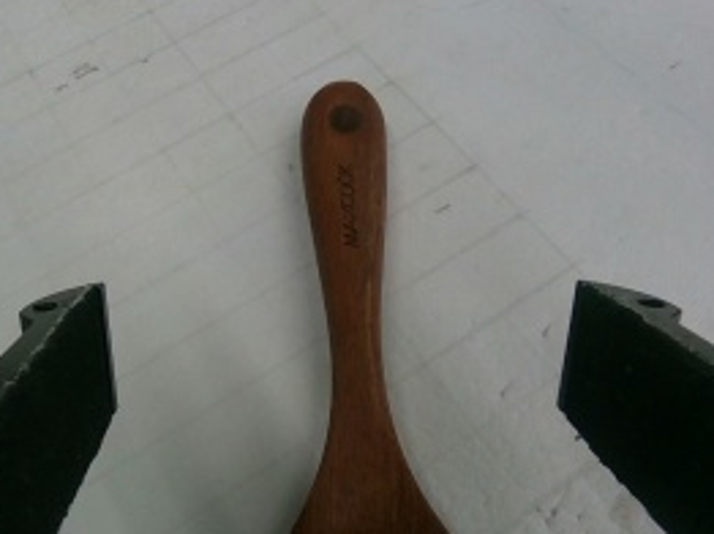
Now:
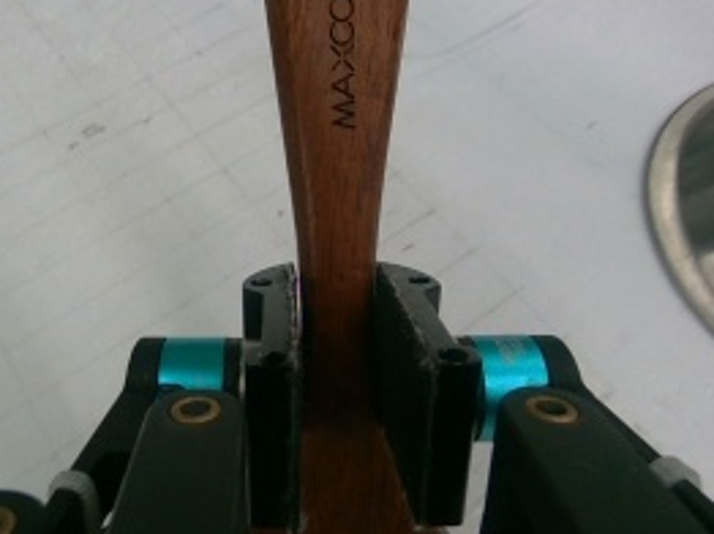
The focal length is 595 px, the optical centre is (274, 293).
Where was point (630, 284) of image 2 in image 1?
out of view
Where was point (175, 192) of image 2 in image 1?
[173, 140]
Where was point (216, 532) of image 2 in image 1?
on the gripper
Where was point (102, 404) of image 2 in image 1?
hidden
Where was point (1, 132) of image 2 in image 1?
out of view
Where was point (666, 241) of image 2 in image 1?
out of view
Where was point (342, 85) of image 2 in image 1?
moved
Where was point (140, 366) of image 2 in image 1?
on the gripper
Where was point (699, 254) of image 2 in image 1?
out of view
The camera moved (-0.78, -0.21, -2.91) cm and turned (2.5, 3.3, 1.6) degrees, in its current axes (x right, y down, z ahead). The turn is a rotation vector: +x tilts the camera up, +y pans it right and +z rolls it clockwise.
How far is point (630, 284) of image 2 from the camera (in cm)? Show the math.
Match in image 1: out of view, so can't triangulate
Estimated depth ≈ 18.3 cm
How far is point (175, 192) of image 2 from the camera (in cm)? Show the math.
Match in image 1: (173, 140)
Lens distortion: small
With the camera's turn undone = (173, 140) rotated by (-2.5, -3.3, -1.6) degrees = (135, 169)
Disparity in x = 135 - 175 = -40 px
Pixels from centre = 135 - 274 = -139 px
Depth = (focal length * move right - pixels from centre * move ahead) / disparity = (595 * (-0.78) - (-139) * (-2.91)) / (-40) = (-464.1 - 404.49) / (-40) = -868.59 / (-40) = 21.7 cm
